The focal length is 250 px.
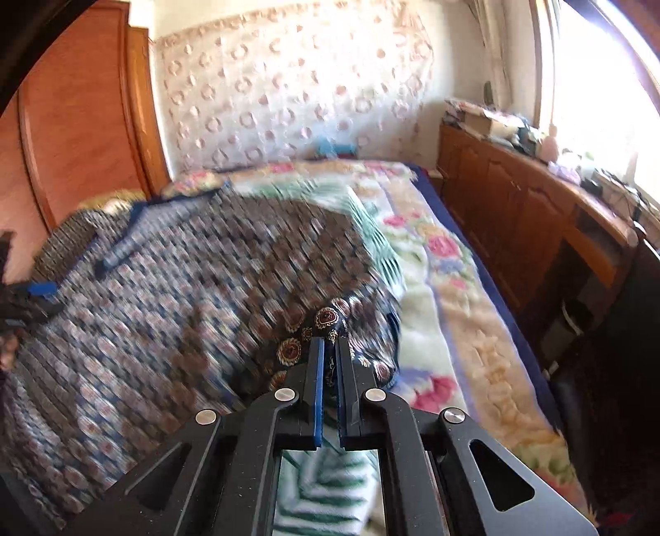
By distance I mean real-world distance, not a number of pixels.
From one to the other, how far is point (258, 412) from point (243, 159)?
7.341ft

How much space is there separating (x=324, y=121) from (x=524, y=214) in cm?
153.6

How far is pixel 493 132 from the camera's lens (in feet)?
3.495

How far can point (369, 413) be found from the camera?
7.3 cm

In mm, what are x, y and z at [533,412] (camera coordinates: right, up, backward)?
(368, -234, -313)

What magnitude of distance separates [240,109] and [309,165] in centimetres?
98.0

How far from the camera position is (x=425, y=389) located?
0.394 meters

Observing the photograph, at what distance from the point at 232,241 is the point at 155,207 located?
0.280 meters

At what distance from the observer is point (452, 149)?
4.979ft

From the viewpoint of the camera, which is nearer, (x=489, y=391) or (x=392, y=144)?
(x=489, y=391)

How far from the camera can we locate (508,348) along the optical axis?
16.69 inches

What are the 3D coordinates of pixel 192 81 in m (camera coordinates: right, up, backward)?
(-1.105, 1.633, -1.397)

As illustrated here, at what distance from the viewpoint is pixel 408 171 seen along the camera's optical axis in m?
1.247

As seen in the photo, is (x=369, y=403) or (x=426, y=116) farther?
(x=426, y=116)

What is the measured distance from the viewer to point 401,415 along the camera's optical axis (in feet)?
0.218

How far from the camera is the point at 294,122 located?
5.650ft

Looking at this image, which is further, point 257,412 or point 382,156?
point 382,156
